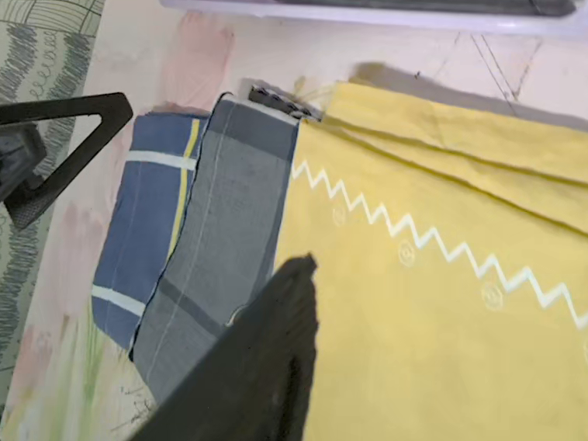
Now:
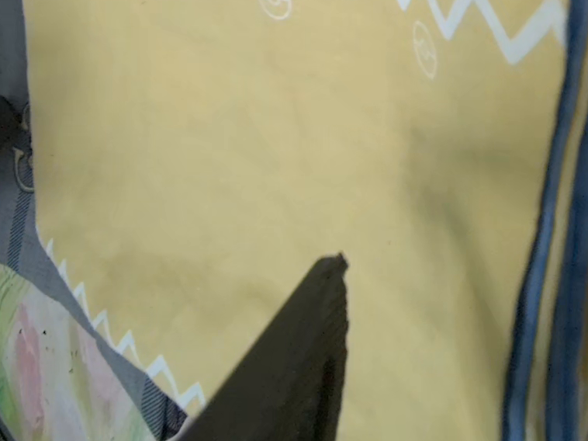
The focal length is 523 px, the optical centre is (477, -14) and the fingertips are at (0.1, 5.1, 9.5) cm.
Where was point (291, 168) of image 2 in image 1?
[488, 407]
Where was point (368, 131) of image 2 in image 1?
[550, 395]
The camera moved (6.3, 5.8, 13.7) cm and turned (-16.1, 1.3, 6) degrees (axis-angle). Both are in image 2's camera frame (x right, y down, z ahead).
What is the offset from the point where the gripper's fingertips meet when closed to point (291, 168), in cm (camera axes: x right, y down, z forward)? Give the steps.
Match in image 1: (488, 407)
Lens distortion: small
Without the rotation = (488, 407) rotated by (16.1, -1.3, -6) degrees = (505, 203)
Parallax in x = 505 - 291 = 214 px
Pixels from centre = 505 - 477 = 28 px
Depth = (focal length · move right - pixels from centre · move ahead) / parallax = (523 · 6.3 - 28 · 13.7) / 214 = (3294.9 - 383.6) / 214 = 2911.3 / 214 = 13.6 cm
Right of the camera ≈ -4.9 cm
Down from the camera ≈ 4.4 cm
Offset = (right, down, depth) - fingertips = (-4.9, 4.4, 13.6) - (0.1, 5.1, 9.5) = (-5.0, -0.7, 4.1) cm
If I closed now, would that point be between the fingertips? no
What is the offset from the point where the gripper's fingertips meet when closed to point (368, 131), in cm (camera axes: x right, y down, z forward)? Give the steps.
Match in image 1: (550, 395)
Lens distortion: small
Without the rotation = (550, 395) rotated by (16.1, -1.3, -6) degrees = (557, 189)
Parallax in x = 557 - 368 = 189 px
Pixels from centre = 557 - 477 = 80 px
Depth = (focal length · move right - pixels from centre · move ahead) / parallax = (523 · 6.3 - 80 · 13.7) / 189 = (3294.9 - 1096) / 189 = 2198.9 / 189 = 11.6 cm
Right of the camera ≈ -2.4 cm
Down from the camera ≈ 3.0 cm
Offset = (right, down, depth) - fingertips = (-2.4, 3.0, 11.6) - (0.1, 5.1, 9.5) = (-2.5, -2.1, 2.1) cm
If I closed now, would that point be between the fingertips? no
